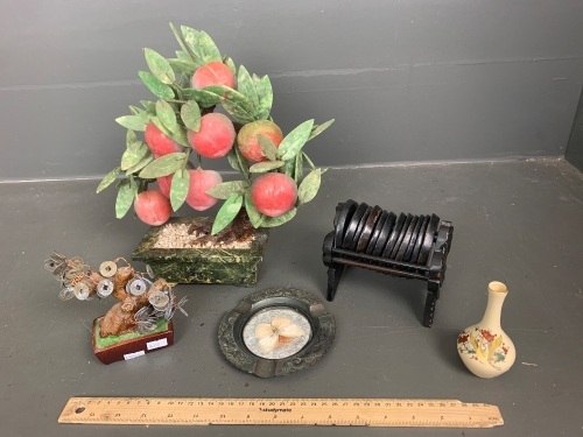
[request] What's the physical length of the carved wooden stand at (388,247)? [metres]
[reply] It comes to about 0.133 metres.
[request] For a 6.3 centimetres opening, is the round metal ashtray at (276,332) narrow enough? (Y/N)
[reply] N.
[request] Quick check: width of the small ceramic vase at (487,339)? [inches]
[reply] Roughly 2.2 inches.
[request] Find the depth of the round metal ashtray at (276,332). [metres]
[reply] I'd estimate 0.838 metres.
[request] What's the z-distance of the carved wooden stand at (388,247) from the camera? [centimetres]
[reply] Its depth is about 82.2 centimetres.
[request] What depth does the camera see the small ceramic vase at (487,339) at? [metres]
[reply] Somewhere near 0.762 metres.
